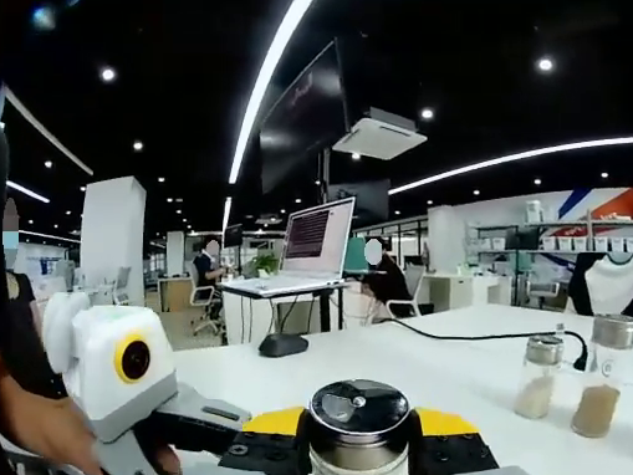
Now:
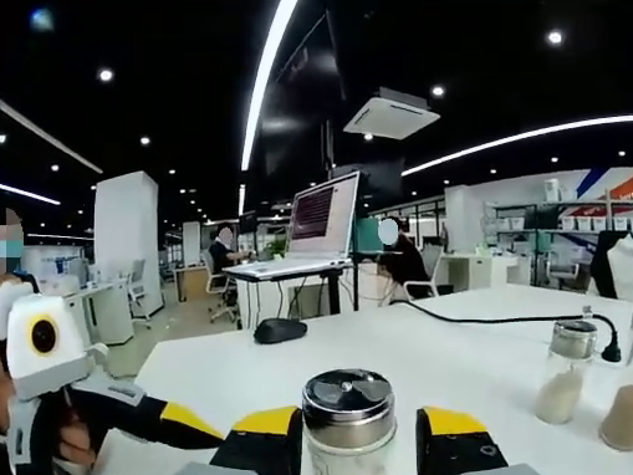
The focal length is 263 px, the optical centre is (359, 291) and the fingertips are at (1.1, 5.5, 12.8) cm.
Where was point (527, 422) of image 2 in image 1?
[508, 418]
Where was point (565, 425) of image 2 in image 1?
[540, 420]
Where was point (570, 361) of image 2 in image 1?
[542, 368]
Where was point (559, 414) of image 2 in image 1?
[535, 411]
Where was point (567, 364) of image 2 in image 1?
[541, 371]
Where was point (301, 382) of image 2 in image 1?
[309, 394]
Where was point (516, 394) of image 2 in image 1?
[497, 396]
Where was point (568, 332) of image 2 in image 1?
[539, 344]
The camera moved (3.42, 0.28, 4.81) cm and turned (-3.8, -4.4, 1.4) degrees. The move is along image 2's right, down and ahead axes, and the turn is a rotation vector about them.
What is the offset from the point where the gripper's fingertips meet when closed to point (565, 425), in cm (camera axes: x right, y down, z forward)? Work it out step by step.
Same point in image 1: (540, 420)
Lens distortion: too large to triangulate
Estimated depth ≈ 15.9 cm
Right of the camera ≈ 18.6 cm
Down from the camera ≈ 12.1 cm
From the fingertips = (right, down, depth) - fingertips = (18.6, 12.1, 15.9) - (1.1, 5.5, 12.8) = (17.5, 6.6, 3.1) cm
Between the fingers? no
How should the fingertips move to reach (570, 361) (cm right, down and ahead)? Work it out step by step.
Same point in image 1: (542, 368)
Lens distortion: too large to triangulate
Estimated depth ≈ 15.8 cm
Right of the camera ≈ 17.2 cm
Down from the camera ≈ 5.7 cm
From the fingertips = (right, down, depth) - fingertips = (17.2, 5.7, 15.8) - (1.1, 5.5, 12.8) = (16.1, 0.2, 3.0) cm
Between the fingers? no
